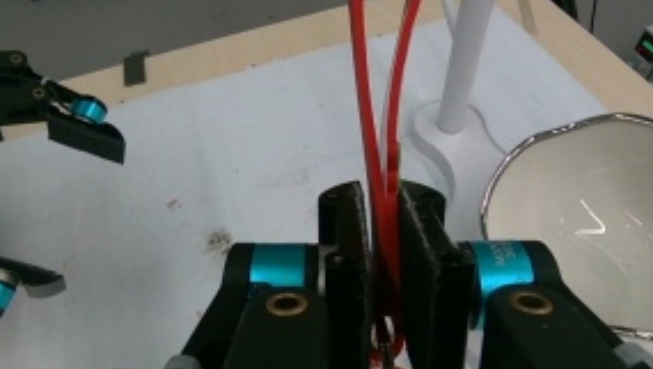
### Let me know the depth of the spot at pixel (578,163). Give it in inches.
11.4 inches.

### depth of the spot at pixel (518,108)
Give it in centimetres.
41.1 centimetres.

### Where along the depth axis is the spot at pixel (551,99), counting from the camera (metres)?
0.414 metres.

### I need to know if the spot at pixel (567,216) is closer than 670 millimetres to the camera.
Yes.

